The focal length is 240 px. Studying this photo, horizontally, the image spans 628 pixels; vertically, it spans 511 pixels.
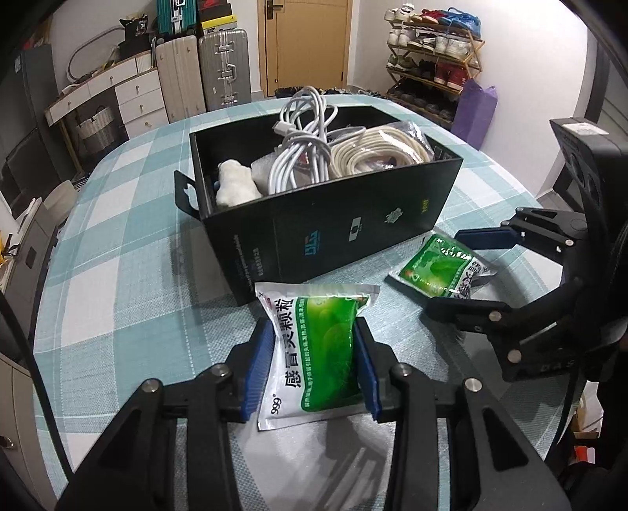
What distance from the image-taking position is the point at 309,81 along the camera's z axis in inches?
76.50

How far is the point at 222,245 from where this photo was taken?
0.339 feet

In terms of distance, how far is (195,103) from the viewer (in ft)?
4.313

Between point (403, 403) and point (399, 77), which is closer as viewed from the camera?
point (403, 403)

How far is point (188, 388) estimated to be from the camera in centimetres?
6.8

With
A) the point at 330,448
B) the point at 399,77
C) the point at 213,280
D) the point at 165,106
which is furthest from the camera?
the point at 399,77

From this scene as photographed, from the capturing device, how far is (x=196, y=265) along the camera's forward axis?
164 millimetres

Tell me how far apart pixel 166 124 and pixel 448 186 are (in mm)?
1912

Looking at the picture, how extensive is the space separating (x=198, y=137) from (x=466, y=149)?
0.423 m

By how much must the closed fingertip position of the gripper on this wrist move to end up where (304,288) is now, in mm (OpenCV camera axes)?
(-4, -20, 1)

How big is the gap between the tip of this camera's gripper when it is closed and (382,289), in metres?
0.056

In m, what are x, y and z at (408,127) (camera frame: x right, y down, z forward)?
(0.072, -0.101, 0.153)

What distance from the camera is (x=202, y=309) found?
142 millimetres

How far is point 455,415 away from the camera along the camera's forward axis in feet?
0.197

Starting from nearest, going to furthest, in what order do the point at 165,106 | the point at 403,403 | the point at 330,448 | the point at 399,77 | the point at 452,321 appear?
the point at 403,403 < the point at 330,448 < the point at 452,321 < the point at 165,106 < the point at 399,77

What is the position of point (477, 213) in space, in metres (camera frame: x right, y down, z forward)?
(0.185, -0.053, 0.220)

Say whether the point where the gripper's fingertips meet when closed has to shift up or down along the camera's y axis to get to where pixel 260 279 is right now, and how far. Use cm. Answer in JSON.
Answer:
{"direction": "up", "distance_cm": 2.5}

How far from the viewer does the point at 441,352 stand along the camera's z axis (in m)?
0.129

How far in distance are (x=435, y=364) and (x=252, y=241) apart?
12.6 cm

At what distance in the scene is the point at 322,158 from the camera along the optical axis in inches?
5.66

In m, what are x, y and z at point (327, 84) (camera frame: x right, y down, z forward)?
(0.157, -1.863, 2.039)

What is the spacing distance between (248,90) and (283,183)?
1836 mm

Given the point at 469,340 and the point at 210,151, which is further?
the point at 210,151

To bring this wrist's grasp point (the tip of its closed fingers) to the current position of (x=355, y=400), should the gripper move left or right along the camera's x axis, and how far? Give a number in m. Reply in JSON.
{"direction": "right", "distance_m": 0.022}

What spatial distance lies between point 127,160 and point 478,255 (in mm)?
497

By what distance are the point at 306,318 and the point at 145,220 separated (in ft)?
0.627
